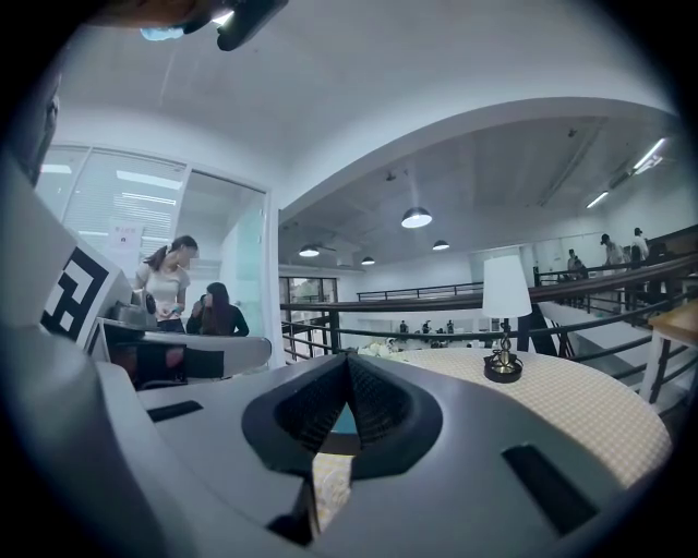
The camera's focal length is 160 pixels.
Of the two, the surface at (273, 211) and the surface at (497, 284), which one is farther back? The surface at (273, 211).
Need the farther of the surface at (297, 178) and the surface at (408, 165) from the camera. The surface at (408, 165).
i need the depth for the surface at (457, 359) Roughly 0.55 m.
Need depth of the surface at (273, 153) from the camera. Roughly 1.78 m.
What's the range from the camera to the surface at (307, 180)? Roughly 1.61 m.
Estimate the real-world distance between the surface at (297, 178) and the surface at (307, 180). Roughly 0.26 m.
Can you estimate how far the surface at (273, 211) is from the surface at (273, 153)? Roughly 0.91 m.
